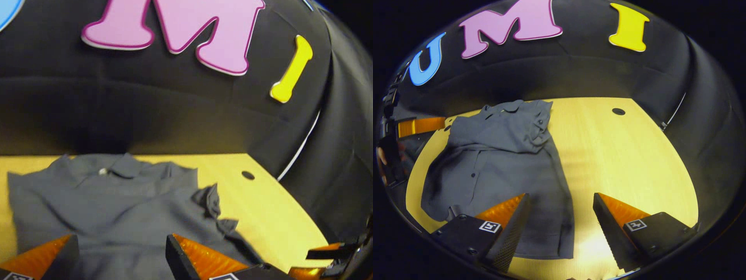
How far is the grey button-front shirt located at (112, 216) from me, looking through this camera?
28.8cm.

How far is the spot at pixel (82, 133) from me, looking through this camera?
34.5cm.

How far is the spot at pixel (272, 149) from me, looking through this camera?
82.4cm.

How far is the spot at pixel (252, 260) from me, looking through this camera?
28.3cm.

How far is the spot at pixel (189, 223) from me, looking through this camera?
35.1cm.

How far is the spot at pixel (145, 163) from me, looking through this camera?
47.1cm.

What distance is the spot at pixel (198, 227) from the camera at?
34.8cm.

